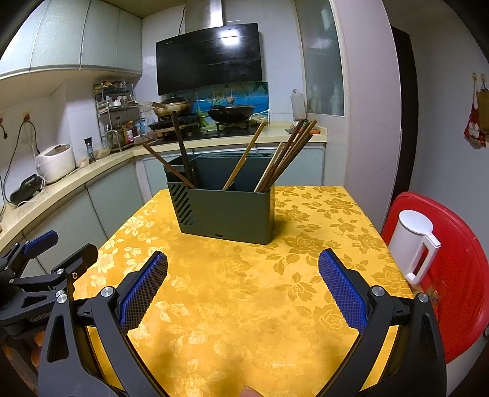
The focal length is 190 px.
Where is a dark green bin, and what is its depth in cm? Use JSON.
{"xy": [237, 214], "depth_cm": 34.8}
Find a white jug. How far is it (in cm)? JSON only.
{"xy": [401, 245], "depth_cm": 40.1}
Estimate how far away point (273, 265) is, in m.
0.313
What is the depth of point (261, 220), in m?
0.340
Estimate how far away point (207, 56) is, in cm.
110.2
